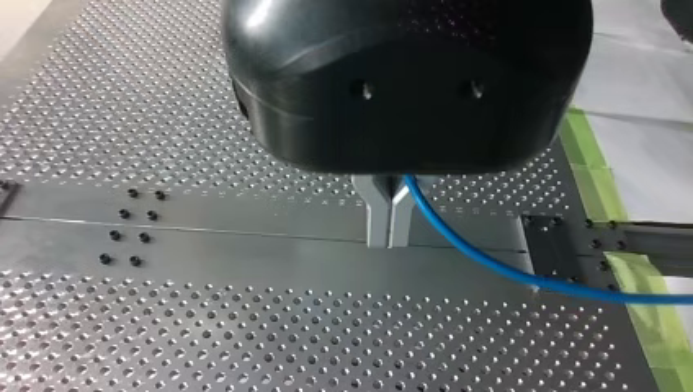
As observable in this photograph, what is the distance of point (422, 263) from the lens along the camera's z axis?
53.4 cm

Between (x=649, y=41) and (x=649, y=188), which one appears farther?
(x=649, y=41)

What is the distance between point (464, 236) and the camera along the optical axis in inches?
22.18

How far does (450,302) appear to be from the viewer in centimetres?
50.6

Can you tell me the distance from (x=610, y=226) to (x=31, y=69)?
0.792 meters

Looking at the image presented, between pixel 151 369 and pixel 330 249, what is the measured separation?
207 millimetres

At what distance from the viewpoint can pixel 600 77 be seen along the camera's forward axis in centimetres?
79.8

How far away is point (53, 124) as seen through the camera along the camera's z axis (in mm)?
629

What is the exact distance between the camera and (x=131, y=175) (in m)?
0.584

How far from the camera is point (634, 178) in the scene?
25.42 inches

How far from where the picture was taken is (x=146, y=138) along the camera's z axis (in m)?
0.626

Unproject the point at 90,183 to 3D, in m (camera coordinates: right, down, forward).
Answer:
(-0.300, -0.032, 0.572)

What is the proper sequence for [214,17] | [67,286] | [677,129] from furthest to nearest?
1. [214,17]
2. [677,129]
3. [67,286]

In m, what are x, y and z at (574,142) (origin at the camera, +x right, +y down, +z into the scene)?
(0.304, -0.094, 0.681)

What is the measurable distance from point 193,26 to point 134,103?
0.663 feet

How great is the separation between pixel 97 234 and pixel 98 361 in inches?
5.66

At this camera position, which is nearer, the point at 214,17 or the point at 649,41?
the point at 214,17

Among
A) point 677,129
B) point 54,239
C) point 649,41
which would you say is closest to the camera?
point 54,239

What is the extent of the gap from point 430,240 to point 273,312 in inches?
7.52

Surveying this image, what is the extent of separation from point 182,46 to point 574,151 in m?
0.590

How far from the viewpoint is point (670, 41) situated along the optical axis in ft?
3.010

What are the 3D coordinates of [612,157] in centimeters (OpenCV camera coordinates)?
(34.8, -7.2, 66.7)

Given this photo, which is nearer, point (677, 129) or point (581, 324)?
point (581, 324)
